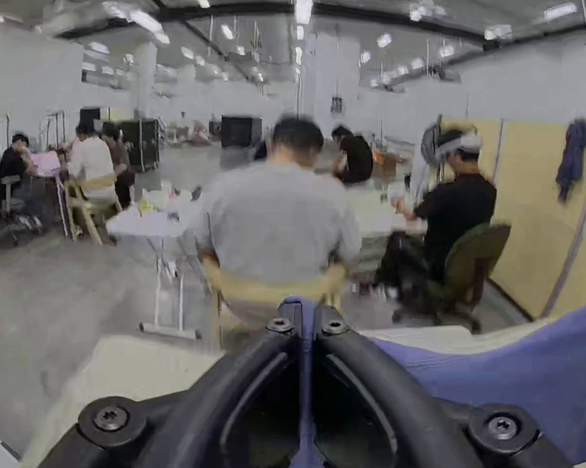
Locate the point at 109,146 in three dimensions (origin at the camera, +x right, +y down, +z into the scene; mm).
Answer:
(-2030, -860, 2537)

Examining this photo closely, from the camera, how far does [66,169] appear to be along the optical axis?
2.252 meters

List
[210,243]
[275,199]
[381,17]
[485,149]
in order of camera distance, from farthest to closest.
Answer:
1. [381,17]
2. [485,149]
3. [210,243]
4. [275,199]

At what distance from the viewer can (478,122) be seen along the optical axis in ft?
6.656

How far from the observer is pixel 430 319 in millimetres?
1658

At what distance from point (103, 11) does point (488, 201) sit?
7.864m

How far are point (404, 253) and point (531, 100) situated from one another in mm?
6353

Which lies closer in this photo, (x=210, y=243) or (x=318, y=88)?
(x=210, y=243)

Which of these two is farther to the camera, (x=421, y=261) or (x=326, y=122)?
(x=326, y=122)

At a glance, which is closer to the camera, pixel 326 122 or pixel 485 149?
pixel 485 149

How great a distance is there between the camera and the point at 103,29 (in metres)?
4.227

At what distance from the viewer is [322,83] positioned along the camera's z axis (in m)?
5.409

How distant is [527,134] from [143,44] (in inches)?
302.73

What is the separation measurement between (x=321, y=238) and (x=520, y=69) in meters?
7.623

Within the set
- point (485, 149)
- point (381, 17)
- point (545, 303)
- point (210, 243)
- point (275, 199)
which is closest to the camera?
point (275, 199)

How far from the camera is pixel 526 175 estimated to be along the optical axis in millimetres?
1514

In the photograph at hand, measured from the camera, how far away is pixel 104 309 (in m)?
1.637

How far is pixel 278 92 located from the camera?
6229 millimetres

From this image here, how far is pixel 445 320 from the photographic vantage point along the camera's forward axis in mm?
1517

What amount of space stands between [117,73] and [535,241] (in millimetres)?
8273

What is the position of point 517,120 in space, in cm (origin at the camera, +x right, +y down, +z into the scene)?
(172.9, -80.4, 153.6)

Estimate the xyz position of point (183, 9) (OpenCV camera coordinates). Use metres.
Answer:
(-2.403, -4.484, 4.146)

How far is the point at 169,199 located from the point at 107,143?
185.1cm
